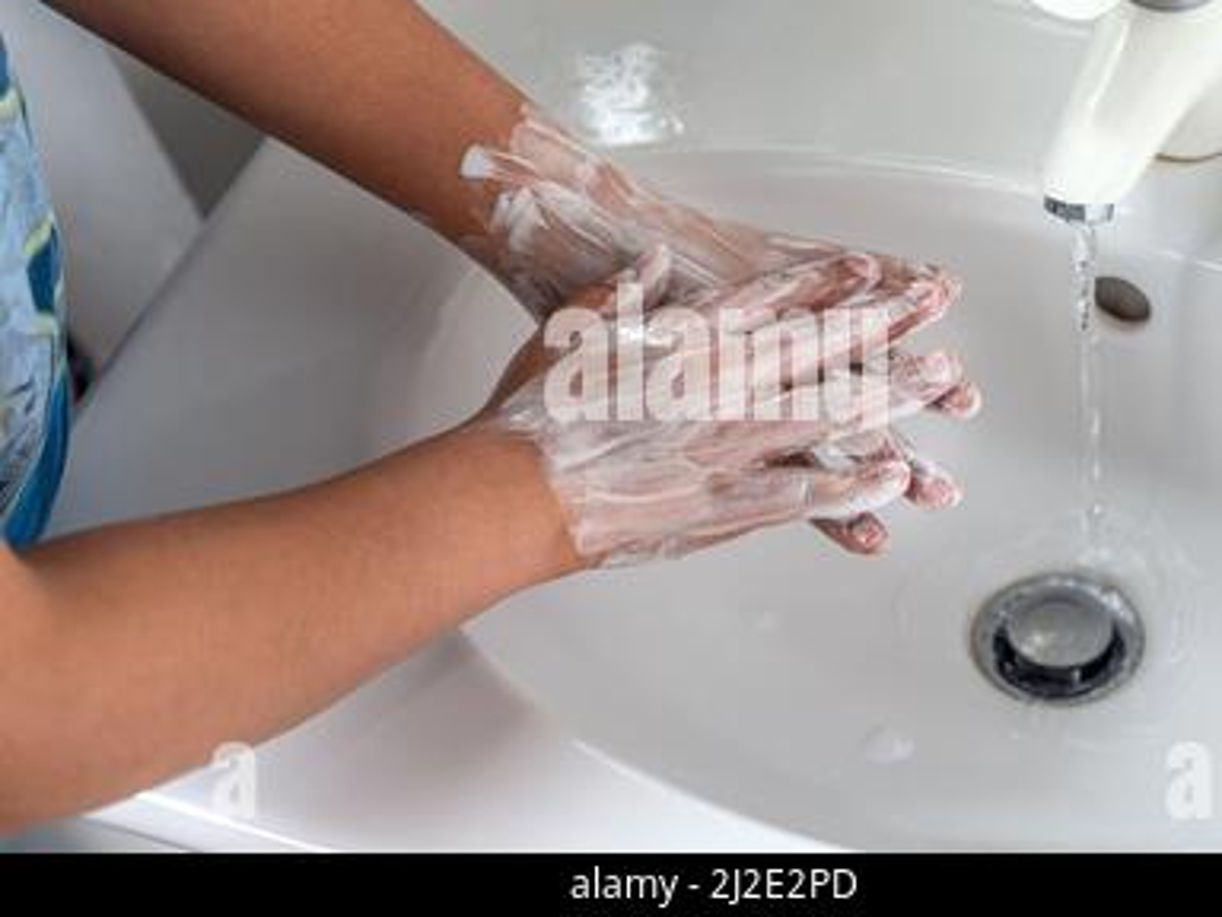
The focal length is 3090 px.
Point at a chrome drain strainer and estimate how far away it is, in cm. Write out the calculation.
Pixel: (1058, 638)
Edges: (975, 641), (1140, 638)
Apparent span = √((1140 - 975)² + (641 - 638)²) = 165 px
Physical span ≈ 6.4 cm
Depth = focal length · physical span / apparent span = 3090 · 6.4 / 165 = 119.9 cm
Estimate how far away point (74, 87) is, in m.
1.419
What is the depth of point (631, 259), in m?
1.105
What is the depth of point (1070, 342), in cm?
120.1
